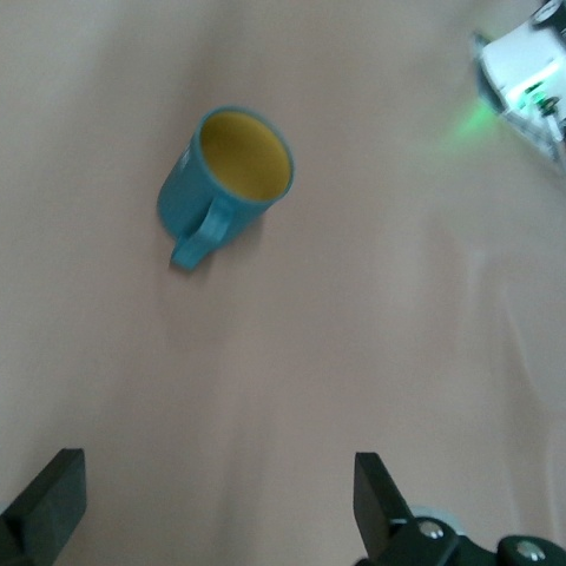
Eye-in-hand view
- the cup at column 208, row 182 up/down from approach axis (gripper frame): Up 12 centimeters.
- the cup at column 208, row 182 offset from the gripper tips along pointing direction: 15 centimeters.
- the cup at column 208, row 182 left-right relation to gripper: Left.
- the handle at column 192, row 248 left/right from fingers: Left 3 centimeters.
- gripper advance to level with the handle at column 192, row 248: 18 centimeters.
